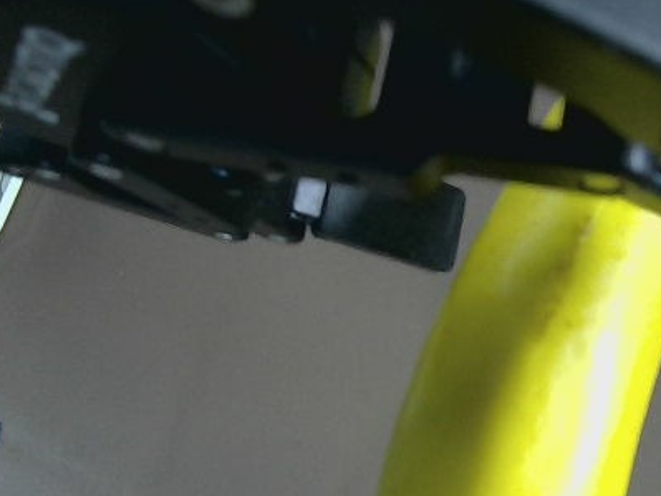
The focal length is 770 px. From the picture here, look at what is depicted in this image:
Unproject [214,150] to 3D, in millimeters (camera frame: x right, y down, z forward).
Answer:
(-16, -13, 106)

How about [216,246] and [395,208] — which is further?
[216,246]

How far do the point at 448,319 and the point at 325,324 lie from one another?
301 mm

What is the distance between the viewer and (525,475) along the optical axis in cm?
11.4

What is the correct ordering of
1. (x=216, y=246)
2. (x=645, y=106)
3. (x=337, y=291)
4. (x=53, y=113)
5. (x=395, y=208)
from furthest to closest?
(x=216, y=246), (x=337, y=291), (x=395, y=208), (x=53, y=113), (x=645, y=106)

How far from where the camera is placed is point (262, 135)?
0.103 metres

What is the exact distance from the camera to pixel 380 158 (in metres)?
0.101

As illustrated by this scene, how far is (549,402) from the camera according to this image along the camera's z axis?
0.380 feet

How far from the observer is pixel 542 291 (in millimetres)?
121

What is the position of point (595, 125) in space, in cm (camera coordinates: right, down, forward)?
(3.3, -1.5, 9.1)

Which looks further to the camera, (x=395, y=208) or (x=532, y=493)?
(x=395, y=208)

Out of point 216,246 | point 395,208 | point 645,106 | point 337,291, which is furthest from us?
point 216,246

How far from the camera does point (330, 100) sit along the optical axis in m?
0.103

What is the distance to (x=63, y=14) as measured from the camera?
91 mm

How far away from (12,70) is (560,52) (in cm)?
7.0

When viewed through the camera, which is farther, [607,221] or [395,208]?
[395,208]

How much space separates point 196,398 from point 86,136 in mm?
356

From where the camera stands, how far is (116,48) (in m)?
0.096

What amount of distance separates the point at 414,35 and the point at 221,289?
0.366 m

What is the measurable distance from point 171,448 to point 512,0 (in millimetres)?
423

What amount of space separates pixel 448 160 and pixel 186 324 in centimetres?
38.1

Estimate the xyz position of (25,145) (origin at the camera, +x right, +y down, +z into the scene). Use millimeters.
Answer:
(-51, -17, 135)

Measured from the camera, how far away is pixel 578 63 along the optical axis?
71 millimetres
